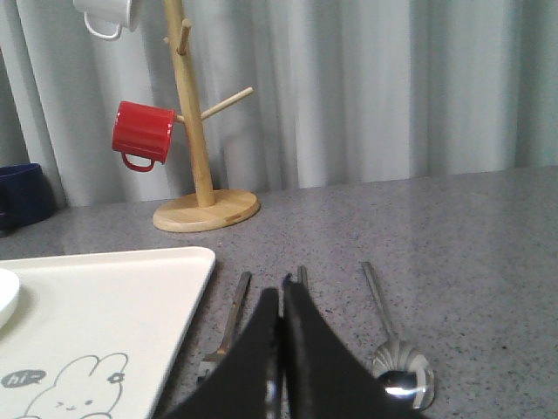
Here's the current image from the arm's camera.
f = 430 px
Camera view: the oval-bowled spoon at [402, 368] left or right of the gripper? Right
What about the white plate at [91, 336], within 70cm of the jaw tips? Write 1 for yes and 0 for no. 1
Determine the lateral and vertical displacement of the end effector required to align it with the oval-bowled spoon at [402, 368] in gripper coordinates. 7.5cm right; 12.3cm down
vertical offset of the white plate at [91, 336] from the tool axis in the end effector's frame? 15.5cm down
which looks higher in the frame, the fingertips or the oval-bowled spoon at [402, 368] The fingertips
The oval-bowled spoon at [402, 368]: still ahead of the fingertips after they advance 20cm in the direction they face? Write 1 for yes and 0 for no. 0
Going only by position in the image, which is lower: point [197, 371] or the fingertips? Point [197, 371]
